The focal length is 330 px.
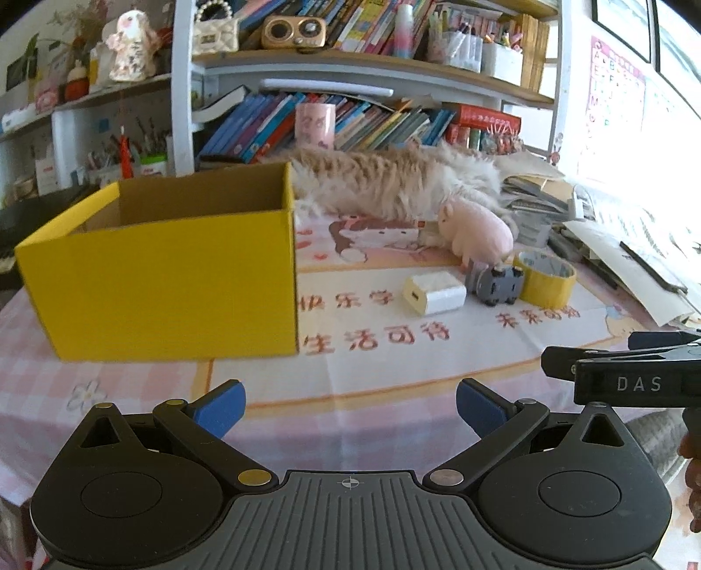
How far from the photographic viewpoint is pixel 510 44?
0.540 metres

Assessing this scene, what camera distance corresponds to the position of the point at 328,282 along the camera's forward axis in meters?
0.353

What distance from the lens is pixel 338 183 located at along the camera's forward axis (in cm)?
51.7

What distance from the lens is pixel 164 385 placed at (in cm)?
21.1

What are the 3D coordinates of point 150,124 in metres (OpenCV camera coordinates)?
(-0.570, -0.501, 0.693)

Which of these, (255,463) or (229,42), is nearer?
(255,463)

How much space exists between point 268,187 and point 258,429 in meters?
0.281

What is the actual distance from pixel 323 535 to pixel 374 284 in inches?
12.54

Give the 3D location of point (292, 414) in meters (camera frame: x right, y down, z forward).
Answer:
(-0.040, 0.074, 0.205)

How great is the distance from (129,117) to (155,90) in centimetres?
12.0

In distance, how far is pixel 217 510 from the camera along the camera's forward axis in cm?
4.8

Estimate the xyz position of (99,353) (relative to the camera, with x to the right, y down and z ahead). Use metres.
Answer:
(-0.214, 0.044, 0.213)

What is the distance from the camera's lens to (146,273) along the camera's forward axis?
0.188 meters

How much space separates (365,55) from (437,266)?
0.501 metres

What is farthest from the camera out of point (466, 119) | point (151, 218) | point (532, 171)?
point (466, 119)

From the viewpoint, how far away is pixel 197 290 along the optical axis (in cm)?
20.3

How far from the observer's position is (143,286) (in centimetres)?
19.2

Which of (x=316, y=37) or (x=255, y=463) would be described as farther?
(x=316, y=37)

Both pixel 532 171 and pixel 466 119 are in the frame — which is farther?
pixel 466 119

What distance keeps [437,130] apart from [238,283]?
72.7 centimetres

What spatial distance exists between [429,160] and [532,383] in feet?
1.528

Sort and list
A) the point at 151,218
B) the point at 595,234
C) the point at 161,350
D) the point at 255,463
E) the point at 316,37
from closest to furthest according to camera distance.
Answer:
the point at 255,463 → the point at 161,350 → the point at 151,218 → the point at 595,234 → the point at 316,37

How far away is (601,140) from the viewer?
990 millimetres
